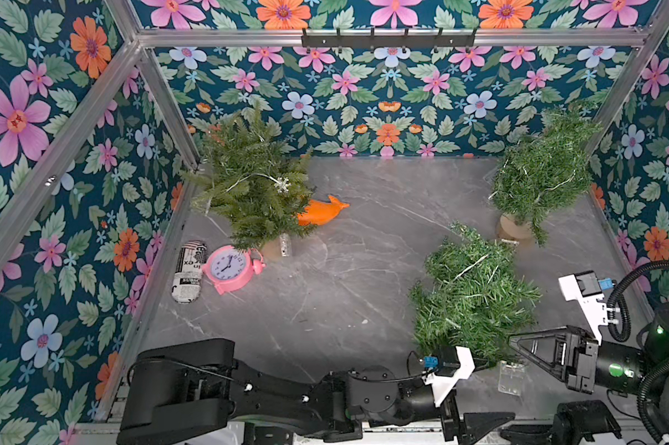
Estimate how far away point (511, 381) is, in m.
0.835
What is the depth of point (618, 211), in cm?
110.4
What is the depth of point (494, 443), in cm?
76.4
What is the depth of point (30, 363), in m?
0.686
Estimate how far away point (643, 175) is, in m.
1.003
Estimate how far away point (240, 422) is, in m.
0.466
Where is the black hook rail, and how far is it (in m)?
(307, 41), 0.934 m
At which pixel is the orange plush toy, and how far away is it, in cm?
(317, 212), 106.0 cm
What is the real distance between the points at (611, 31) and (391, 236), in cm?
71.5
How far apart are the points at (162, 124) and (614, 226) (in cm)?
127.7
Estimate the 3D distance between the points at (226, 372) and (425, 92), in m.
0.857
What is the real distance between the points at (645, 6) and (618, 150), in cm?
36.2
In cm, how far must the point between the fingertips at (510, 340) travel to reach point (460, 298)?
9.0
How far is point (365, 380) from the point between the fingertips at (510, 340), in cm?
20.7
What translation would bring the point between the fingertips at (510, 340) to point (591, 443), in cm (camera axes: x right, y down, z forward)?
15.0, 18.3, 6.7
